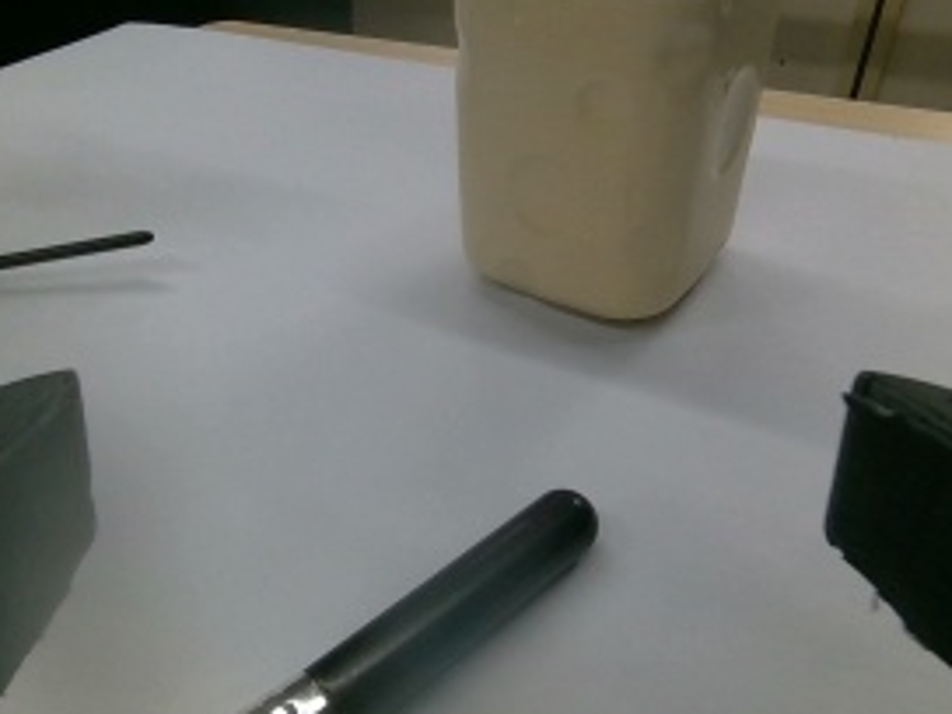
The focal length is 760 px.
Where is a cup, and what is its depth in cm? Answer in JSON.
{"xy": [607, 120], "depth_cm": 21.4}
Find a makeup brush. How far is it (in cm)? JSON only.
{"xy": [418, 628], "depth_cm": 16.0}
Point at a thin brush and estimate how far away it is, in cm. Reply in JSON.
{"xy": [36, 257], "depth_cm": 31.3}
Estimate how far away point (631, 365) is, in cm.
24.2
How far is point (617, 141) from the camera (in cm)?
21.5
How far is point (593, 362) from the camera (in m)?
0.245
